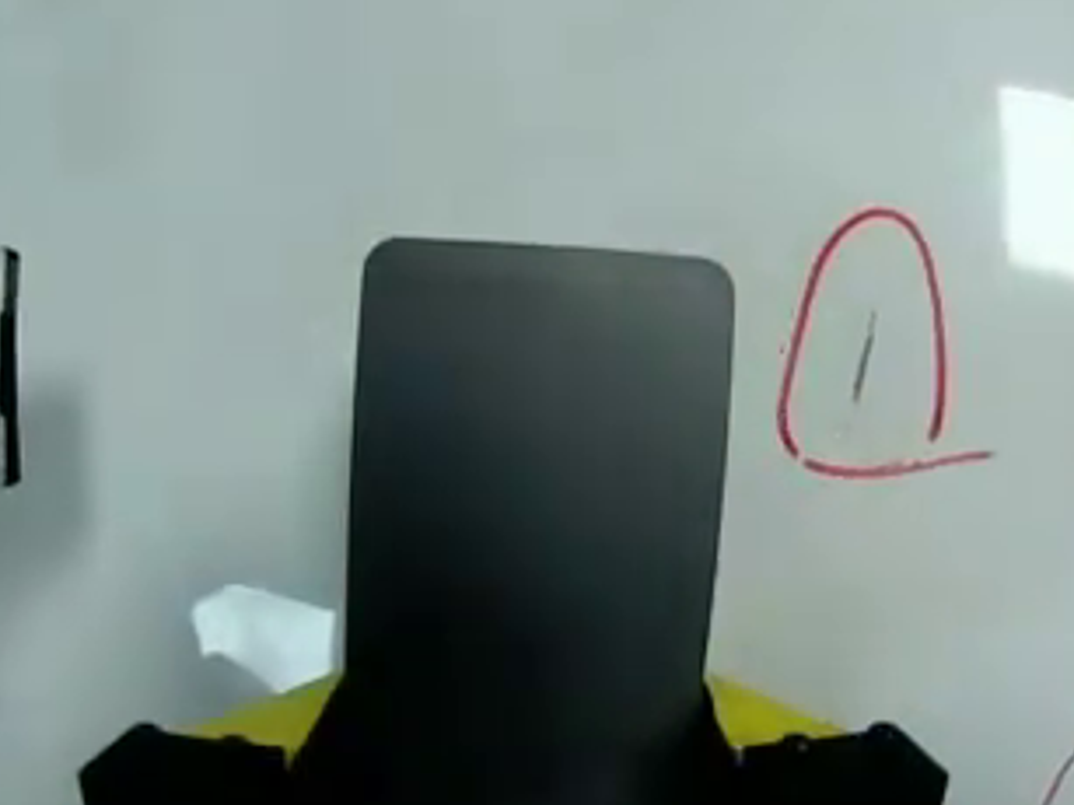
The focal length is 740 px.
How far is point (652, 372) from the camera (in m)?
0.085
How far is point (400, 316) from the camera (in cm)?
8.6
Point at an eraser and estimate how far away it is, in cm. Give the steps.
Pixel: (533, 551)
Edges: (348, 603), (707, 626)
Apparent size = √((707 - 348)² + (626 - 603)²) = 360 px
True size ≈ 4.4 cm
Distance from the camera = focal length · true size / apparent size = 740 · 4.4 / 360 = 9.0 cm
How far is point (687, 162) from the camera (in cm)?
13.5
